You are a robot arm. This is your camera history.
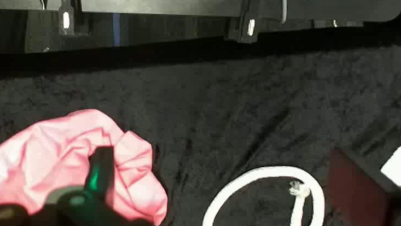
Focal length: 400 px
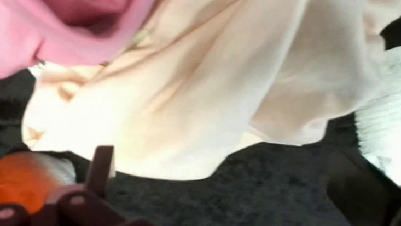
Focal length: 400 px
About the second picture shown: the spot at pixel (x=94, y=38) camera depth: 15.8 centimetres.
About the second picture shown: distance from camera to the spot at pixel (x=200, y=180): 35.9 centimetres.
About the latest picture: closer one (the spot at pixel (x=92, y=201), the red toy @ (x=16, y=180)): The spot at pixel (x=92, y=201).
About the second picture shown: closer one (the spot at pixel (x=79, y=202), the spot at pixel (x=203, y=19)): The spot at pixel (x=79, y=202).
